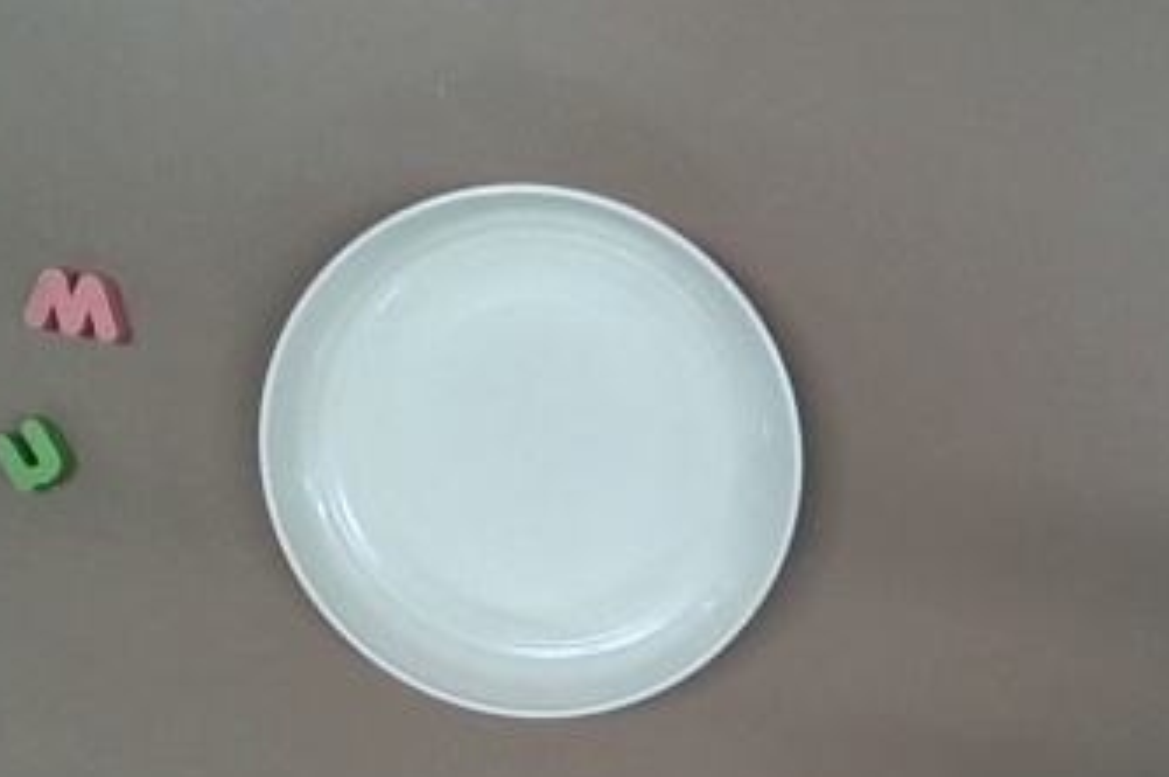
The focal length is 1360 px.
I'd like to know the width of the beige plate at x=526, y=449.
0.199 m
Depth reading at the beige plate at x=526, y=449?
0.513 m
